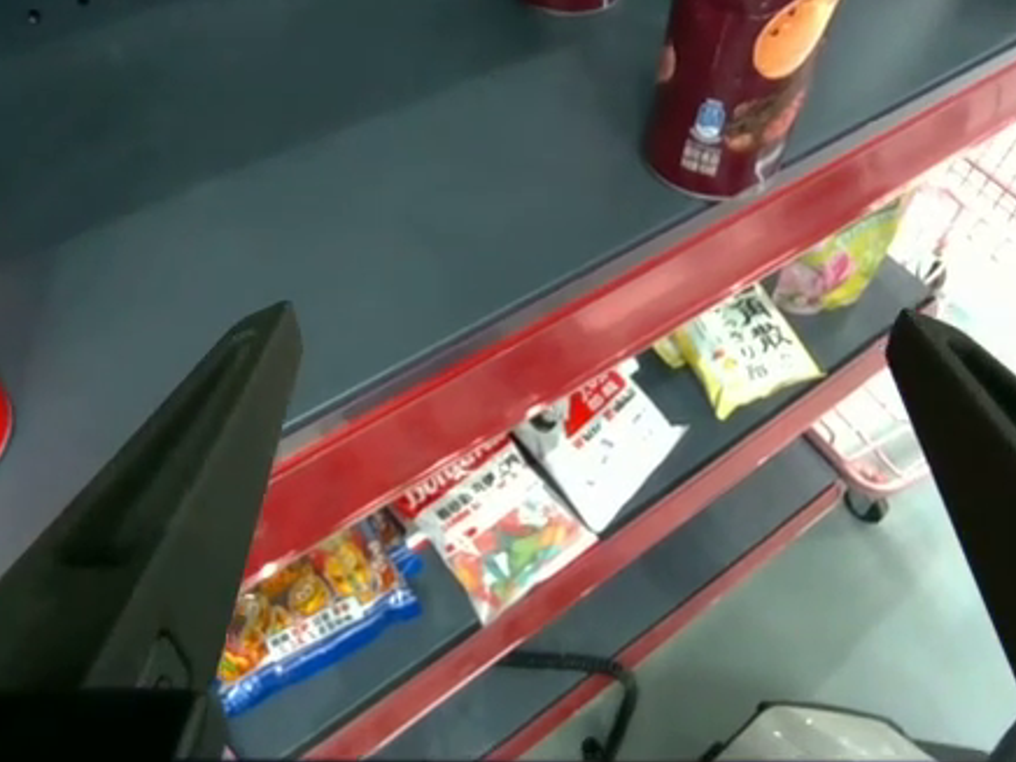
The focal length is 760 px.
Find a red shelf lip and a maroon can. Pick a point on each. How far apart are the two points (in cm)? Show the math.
Red shelf lip: at (343, 469), depth ≈ 28.1 cm
Maroon can: at (742, 43), depth ≈ 30.2 cm
Offset across the image ≈ 22.7 cm
Depth offset = 30.2 - 28.1 = 2.1 cm
Total distance = √(offset across the image² + depth offset²) = √(22.7² + 2.1²) = 22.8 cm
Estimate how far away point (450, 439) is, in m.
0.304
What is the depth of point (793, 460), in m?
1.214
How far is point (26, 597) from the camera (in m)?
0.071
